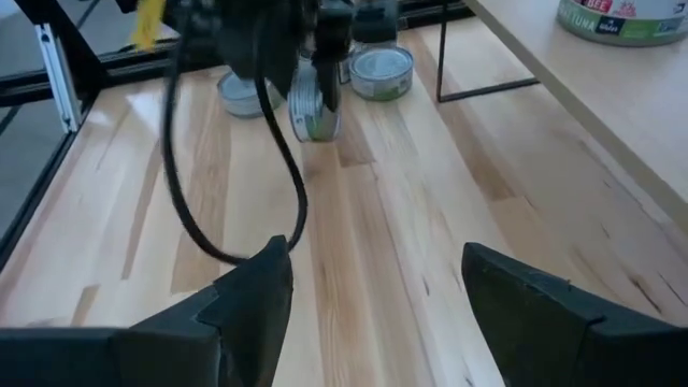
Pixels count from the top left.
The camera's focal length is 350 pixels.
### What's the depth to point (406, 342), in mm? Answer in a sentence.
Point (406, 342) has a depth from the camera of 267 mm.

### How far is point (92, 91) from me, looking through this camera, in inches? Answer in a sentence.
Seen from the camera, point (92, 91) lies at a depth of 22.1 in.

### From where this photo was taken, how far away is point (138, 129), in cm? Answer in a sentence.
The range from the camera to point (138, 129) is 49.3 cm.

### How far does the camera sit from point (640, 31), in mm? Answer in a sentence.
Looking through the camera, point (640, 31) is about 219 mm away.

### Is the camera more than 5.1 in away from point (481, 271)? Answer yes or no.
No

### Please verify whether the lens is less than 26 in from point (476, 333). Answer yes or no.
Yes

